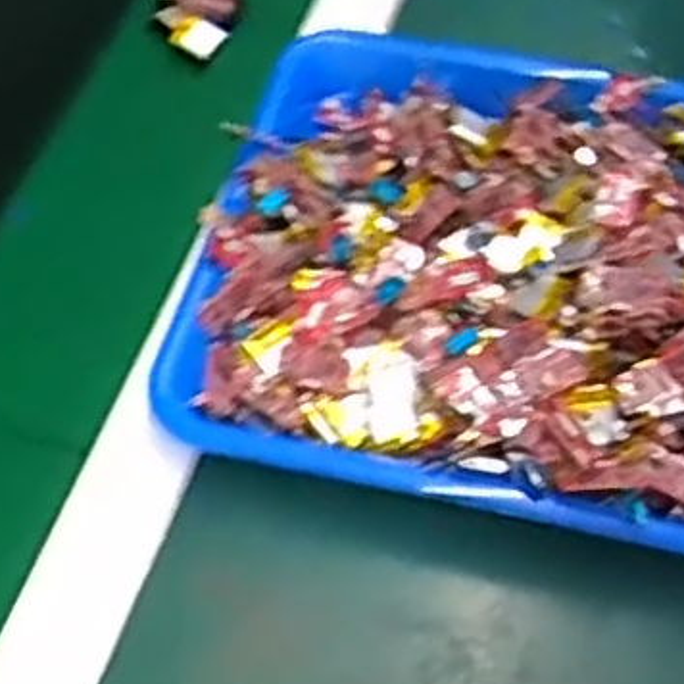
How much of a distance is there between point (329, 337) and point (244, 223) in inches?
2.74

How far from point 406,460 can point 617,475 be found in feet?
0.255

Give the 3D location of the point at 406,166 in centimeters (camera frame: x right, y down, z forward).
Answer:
(2.7, -7.5, 55.2)

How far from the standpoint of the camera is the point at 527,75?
1.914 feet

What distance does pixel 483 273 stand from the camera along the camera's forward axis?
501mm

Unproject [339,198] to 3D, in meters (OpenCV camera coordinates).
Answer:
(-0.002, -0.059, 0.531)

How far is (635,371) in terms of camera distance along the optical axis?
45.4 cm

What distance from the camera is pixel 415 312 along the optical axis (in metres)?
0.504

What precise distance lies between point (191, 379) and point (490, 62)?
0.708 feet

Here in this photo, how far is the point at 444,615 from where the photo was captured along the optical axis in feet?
1.483

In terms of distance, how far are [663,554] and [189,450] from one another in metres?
0.180

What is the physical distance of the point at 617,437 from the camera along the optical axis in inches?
18.03

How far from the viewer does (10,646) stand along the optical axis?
43.8 centimetres

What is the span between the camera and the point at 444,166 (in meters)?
0.547

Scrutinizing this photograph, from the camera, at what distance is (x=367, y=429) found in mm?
467

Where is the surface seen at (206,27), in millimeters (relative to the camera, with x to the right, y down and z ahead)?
(-68, -155, 639)
